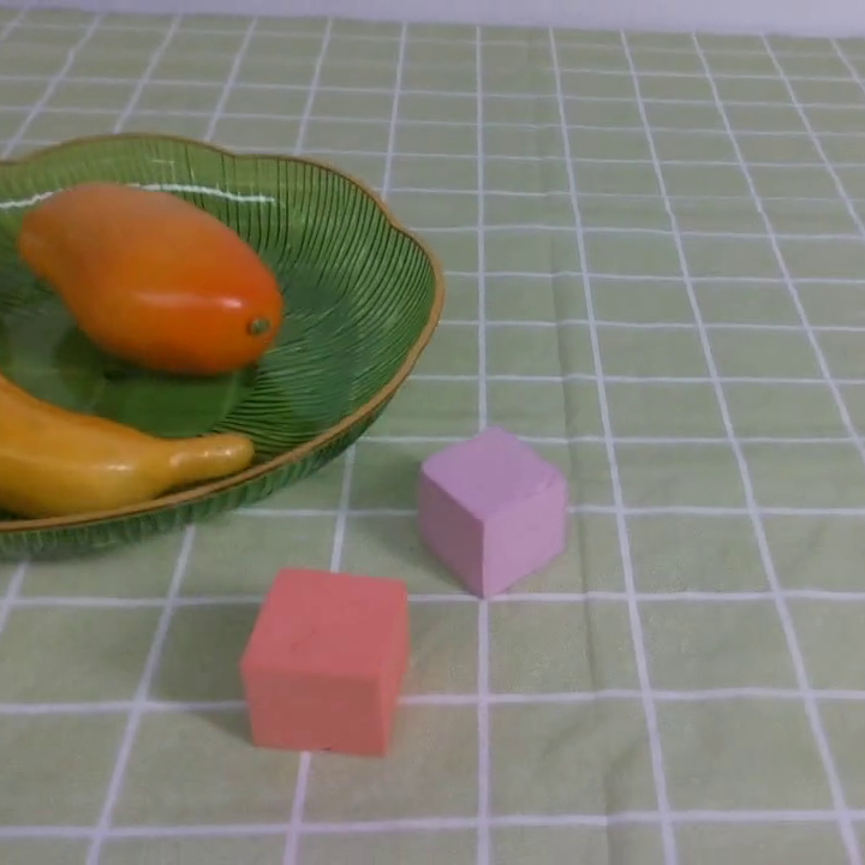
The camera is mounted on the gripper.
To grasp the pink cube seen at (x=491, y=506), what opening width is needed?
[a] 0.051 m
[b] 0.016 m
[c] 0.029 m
a
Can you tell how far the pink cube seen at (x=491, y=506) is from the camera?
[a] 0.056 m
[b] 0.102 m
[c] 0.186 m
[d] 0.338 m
d
